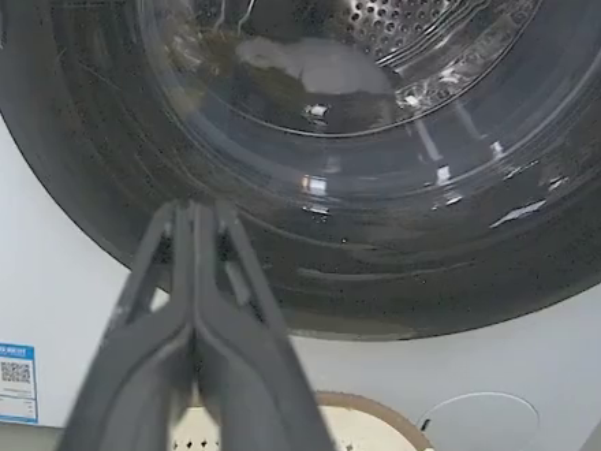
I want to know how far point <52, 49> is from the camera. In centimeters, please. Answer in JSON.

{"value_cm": 39.4}

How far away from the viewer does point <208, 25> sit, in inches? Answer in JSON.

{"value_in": 17.7}

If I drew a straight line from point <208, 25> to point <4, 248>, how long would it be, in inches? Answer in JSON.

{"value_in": 9.5}

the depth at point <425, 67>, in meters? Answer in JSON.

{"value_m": 0.489}

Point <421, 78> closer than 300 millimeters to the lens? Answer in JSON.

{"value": false}

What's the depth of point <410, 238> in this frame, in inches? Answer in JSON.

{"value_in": 19.4}

